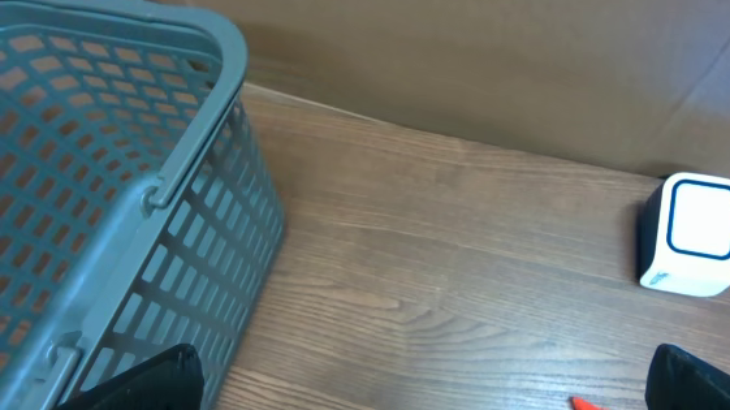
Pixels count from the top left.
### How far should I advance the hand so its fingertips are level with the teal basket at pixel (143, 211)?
Approx. 18.4 centimetres.

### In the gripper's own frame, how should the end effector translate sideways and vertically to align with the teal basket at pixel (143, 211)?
Left: 18.5 centimetres and down: 4.8 centimetres.

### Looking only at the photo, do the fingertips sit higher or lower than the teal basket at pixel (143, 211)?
Lower.

